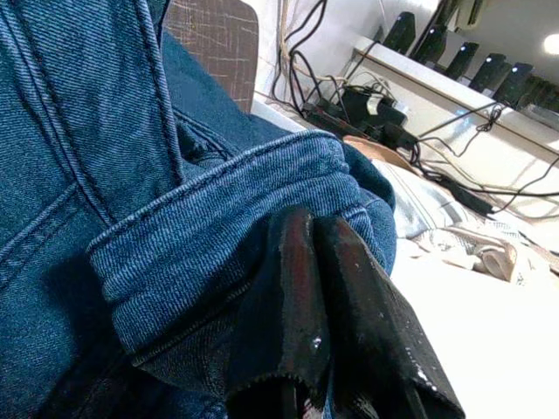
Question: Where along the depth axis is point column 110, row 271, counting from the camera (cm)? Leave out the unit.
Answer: 9.0

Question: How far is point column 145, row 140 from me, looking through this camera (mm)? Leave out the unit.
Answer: 105

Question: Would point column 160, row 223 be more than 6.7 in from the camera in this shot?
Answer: No

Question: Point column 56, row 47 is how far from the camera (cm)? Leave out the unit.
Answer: 9.1

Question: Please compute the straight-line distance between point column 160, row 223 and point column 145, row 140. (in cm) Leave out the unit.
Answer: 2.9

